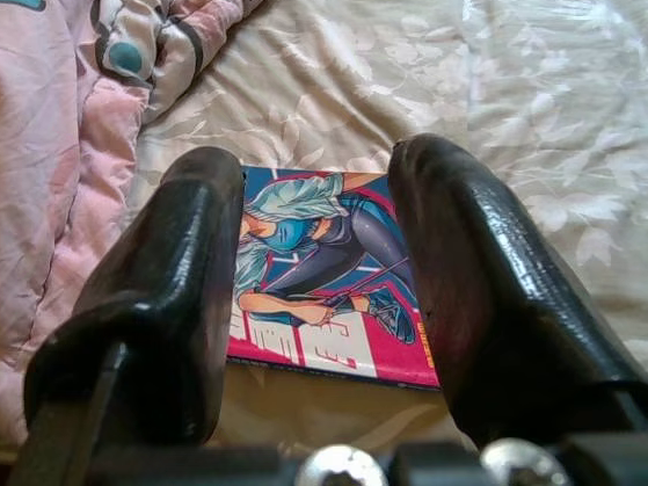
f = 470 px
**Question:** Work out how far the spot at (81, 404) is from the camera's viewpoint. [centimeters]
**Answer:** It's roughly 6.3 centimeters from the lens.

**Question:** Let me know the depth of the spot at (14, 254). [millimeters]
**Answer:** About 290 millimeters from the camera.

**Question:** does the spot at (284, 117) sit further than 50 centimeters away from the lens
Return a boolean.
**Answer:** False

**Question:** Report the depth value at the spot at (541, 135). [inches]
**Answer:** That's 15.2 inches.

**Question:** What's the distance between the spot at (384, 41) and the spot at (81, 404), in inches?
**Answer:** ~17.9 inches

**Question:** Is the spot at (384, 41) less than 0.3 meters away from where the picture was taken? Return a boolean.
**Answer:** False

